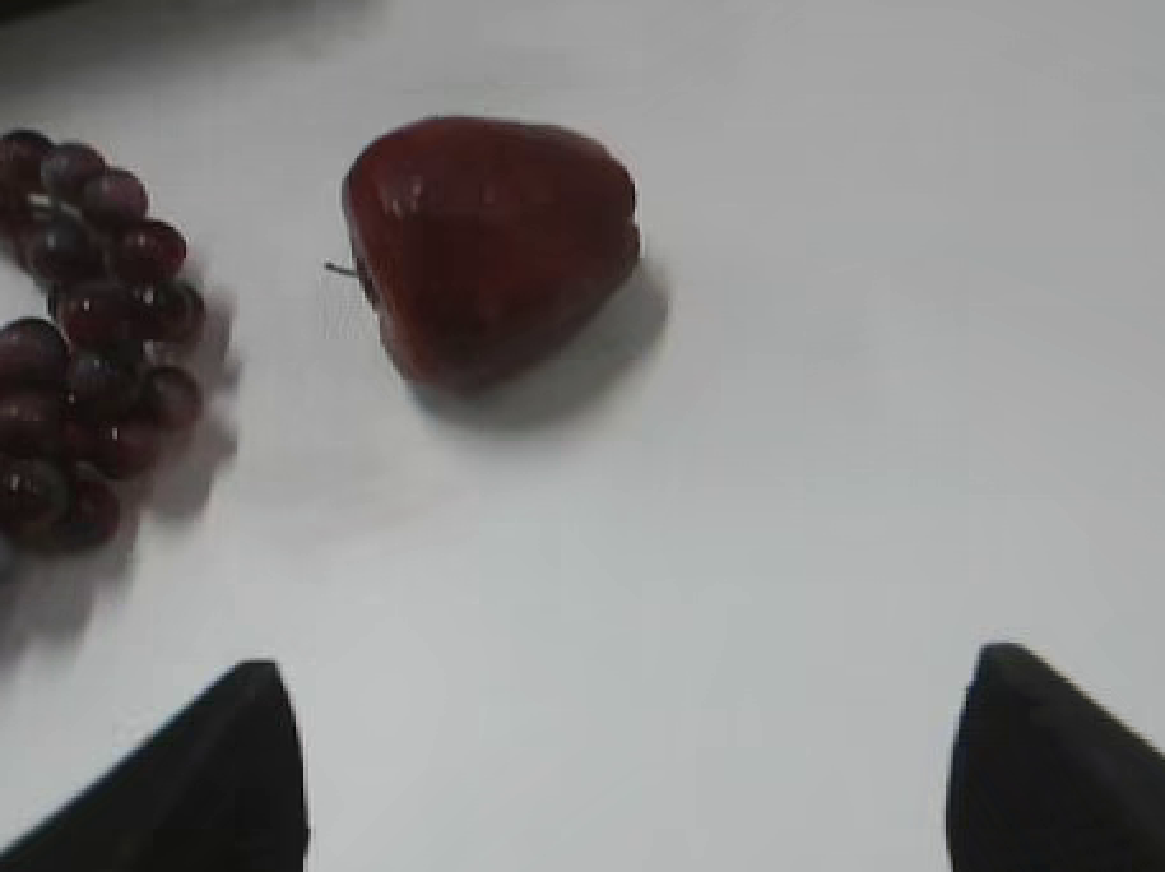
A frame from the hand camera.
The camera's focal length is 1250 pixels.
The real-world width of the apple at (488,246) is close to 7.7 cm.
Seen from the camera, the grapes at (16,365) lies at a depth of 31.4 cm.
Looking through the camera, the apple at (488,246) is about 31.3 cm away.
